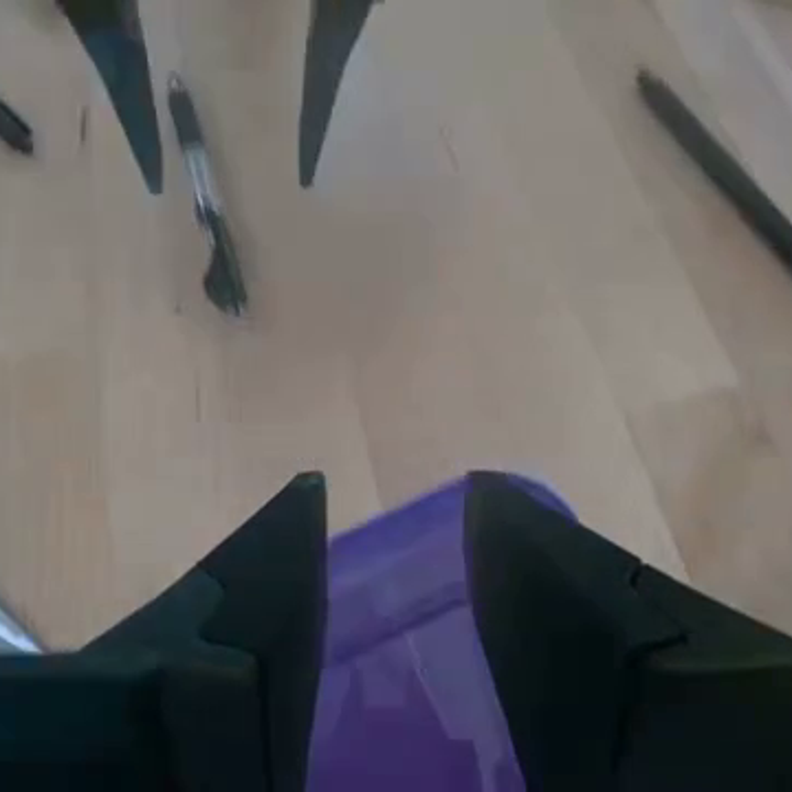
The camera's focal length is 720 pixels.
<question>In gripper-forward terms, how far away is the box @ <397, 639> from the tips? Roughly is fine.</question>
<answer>9 centimeters</answer>
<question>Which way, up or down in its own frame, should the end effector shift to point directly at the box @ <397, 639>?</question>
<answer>down</answer>
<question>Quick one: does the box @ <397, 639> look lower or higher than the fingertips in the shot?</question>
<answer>lower</answer>
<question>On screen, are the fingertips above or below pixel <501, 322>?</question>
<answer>below</answer>
